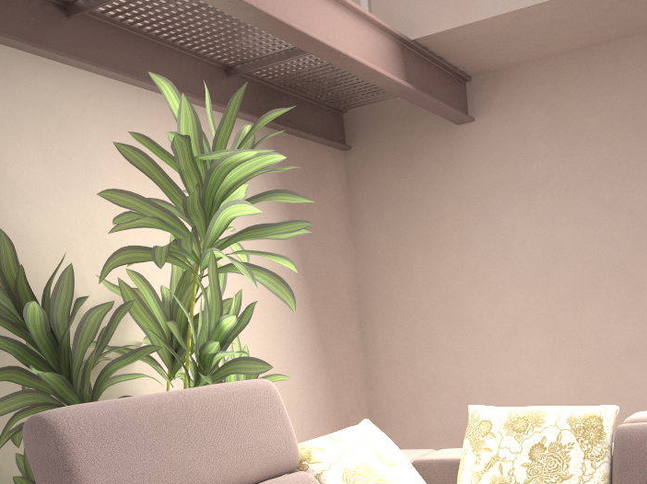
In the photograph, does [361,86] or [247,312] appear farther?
[361,86]

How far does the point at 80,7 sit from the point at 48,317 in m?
1.21

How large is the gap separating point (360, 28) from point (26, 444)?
2.28 meters

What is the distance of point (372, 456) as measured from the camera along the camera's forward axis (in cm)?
233

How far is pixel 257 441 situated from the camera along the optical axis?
6.70 ft

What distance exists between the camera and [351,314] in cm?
451

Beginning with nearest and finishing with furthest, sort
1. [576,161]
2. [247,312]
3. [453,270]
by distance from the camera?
[247,312] → [576,161] → [453,270]

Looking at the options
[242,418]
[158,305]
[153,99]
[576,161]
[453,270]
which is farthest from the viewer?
[453,270]

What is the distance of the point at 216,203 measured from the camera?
258 centimetres

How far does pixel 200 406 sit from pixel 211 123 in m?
1.05

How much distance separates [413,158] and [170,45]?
1448 millimetres

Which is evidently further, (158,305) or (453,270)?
(453,270)

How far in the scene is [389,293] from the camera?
452 cm

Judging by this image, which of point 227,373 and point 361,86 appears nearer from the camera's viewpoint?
point 227,373

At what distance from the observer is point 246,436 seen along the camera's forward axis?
2015 mm

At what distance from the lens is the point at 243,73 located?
381 centimetres

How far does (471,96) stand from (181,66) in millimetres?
1493

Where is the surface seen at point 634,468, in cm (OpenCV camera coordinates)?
(90, 64, 231)

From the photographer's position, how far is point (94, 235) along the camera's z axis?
3.02m

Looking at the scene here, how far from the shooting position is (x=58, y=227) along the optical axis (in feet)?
9.48

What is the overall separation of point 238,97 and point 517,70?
2065 mm

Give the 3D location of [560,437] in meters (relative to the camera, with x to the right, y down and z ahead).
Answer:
(0.72, 0.58, 2.44)

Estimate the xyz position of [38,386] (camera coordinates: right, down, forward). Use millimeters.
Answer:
(-760, 382, 2242)
